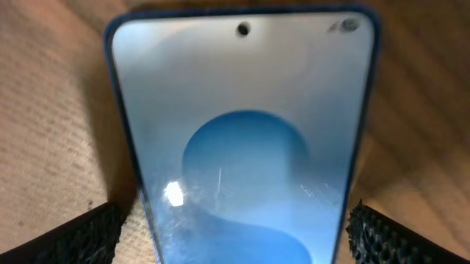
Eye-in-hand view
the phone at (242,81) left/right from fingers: Right 0.1 inches
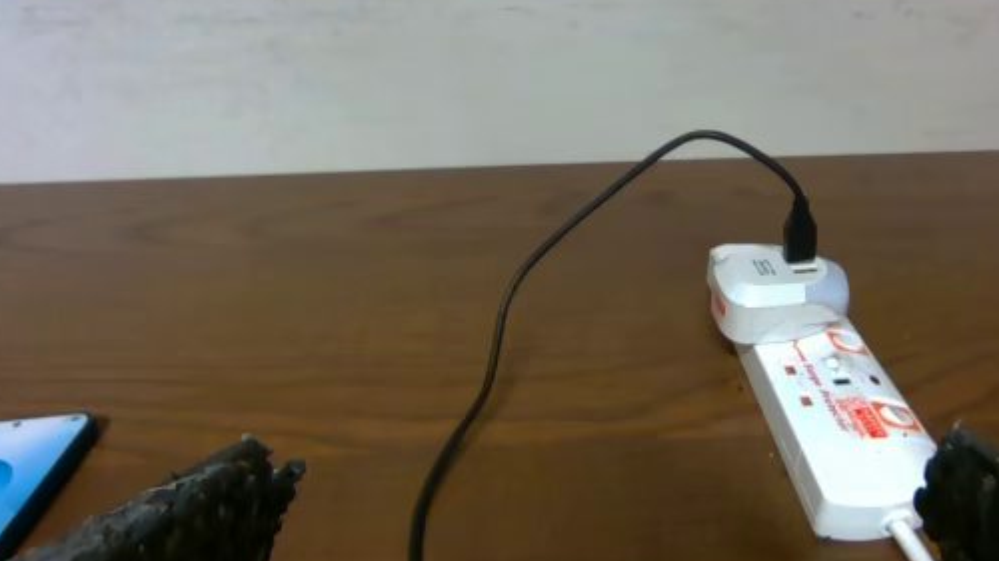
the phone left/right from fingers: Left 10.9 inches
